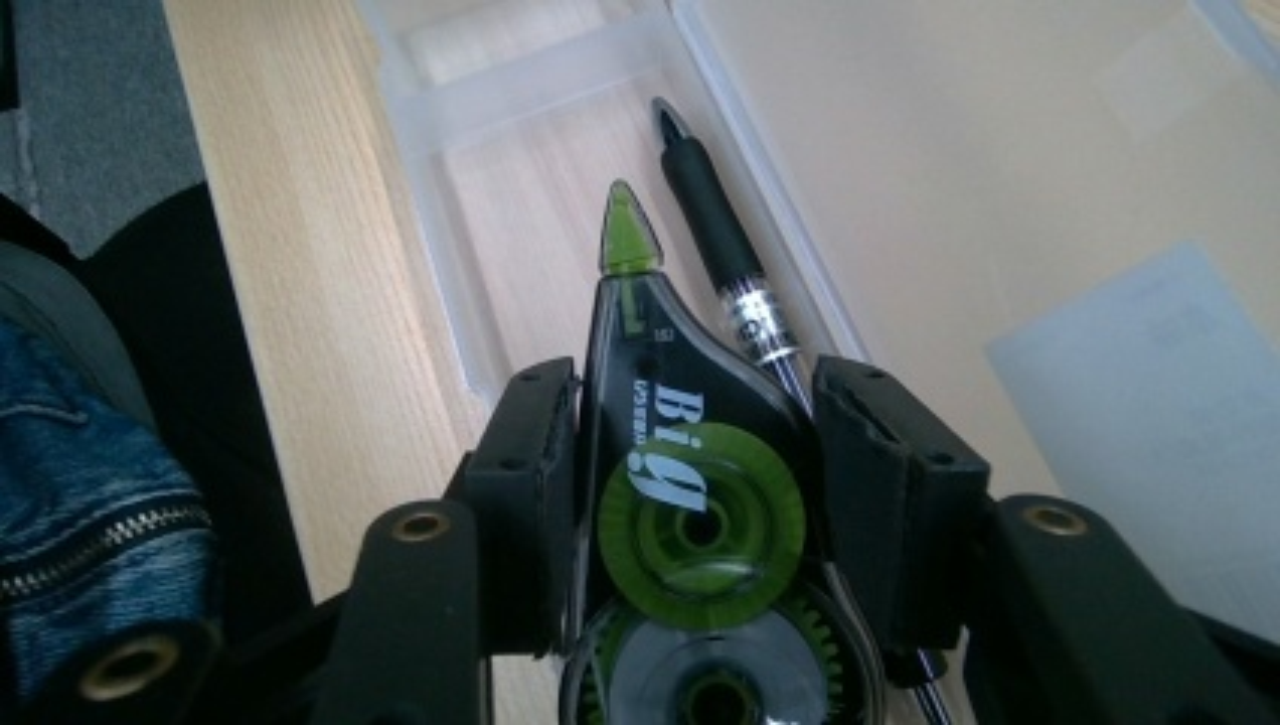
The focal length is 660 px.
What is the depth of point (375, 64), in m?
0.18
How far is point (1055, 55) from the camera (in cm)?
16.3
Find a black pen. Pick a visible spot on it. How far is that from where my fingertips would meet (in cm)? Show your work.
Where the fingertips would meet: at (690, 412), depth ≈ 11.2 cm
Black pen: at (735, 270), depth ≈ 14.5 cm
Forward = object depth − fingertip depth = 14.5 − 11.2 = 3.3 cm
Right of the fingertips ≈ 1.3 cm
Down from the fingertips ≈ -2.9 cm
Distance = √(forward² + right² + down²) = √(3.3² + 1.3² + (-2.9)²) = 4.6 cm
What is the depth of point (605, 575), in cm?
8.4
